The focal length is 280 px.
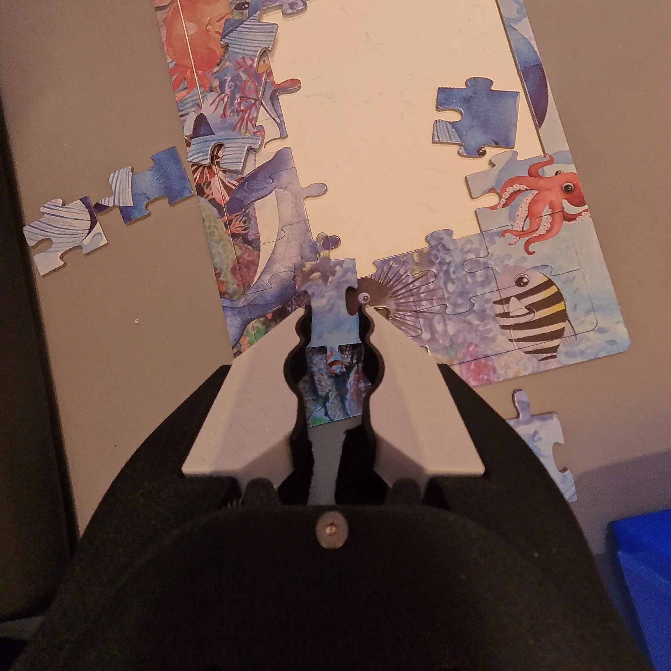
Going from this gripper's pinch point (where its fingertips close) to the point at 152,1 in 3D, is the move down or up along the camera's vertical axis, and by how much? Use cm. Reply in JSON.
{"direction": "up", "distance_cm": 20.0}

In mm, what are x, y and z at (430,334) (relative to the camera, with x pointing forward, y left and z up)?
(160, -54, 0)

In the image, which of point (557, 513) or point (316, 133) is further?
point (316, 133)

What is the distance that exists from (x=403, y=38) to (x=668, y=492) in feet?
0.97

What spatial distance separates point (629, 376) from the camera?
153 mm

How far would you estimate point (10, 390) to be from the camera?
15.7 centimetres

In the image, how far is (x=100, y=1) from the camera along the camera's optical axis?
183 millimetres

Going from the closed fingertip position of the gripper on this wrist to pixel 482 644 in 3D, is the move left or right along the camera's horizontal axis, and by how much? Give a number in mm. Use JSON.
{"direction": "right", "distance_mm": 19}

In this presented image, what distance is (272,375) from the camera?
8.9 centimetres

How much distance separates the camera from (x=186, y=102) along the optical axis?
176 millimetres

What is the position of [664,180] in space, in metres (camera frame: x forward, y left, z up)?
(0.157, -0.184, 0.086)

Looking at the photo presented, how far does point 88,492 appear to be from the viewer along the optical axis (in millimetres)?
167

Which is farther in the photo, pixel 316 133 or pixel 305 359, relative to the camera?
pixel 316 133

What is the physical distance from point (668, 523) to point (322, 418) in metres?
0.18

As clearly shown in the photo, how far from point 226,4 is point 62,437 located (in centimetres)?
28.6

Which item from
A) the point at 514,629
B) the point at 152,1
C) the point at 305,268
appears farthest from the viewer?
the point at 152,1

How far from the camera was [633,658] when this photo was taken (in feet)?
0.13

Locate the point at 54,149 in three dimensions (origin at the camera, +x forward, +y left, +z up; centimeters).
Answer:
(18.0, 18.0, 11.9)

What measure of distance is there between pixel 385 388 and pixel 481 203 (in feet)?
0.46

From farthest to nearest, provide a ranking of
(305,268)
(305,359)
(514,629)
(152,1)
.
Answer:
(152,1), (305,268), (305,359), (514,629)

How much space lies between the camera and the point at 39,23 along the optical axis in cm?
18.4

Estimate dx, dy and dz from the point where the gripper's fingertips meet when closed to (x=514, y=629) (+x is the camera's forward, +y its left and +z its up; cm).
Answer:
(-11.3, -2.4, -5.6)

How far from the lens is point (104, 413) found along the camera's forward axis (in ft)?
0.56

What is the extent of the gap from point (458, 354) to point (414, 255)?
0.06 metres

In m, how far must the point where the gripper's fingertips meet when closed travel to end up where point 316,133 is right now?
0.11

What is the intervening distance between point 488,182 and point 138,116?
21.9cm
